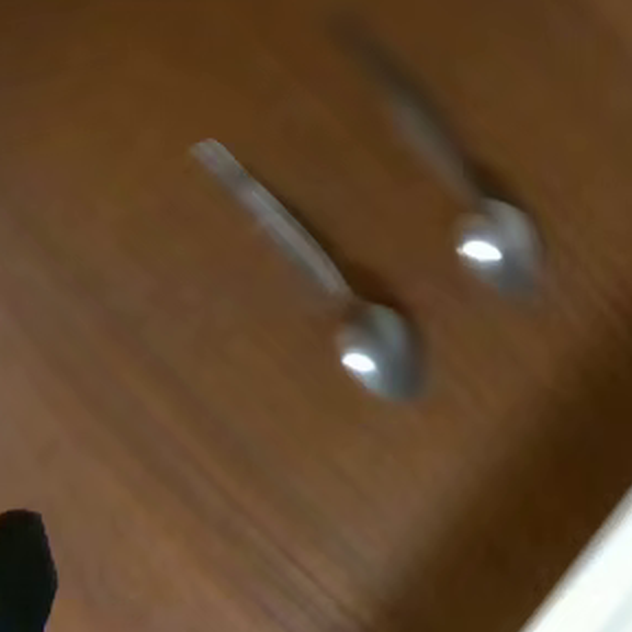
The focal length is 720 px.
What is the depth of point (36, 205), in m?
0.281
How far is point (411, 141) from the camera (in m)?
0.296
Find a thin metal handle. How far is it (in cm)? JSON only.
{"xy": [297, 244], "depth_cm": 29.0}
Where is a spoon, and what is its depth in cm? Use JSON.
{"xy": [376, 343], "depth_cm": 29.0}
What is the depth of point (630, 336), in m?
0.301
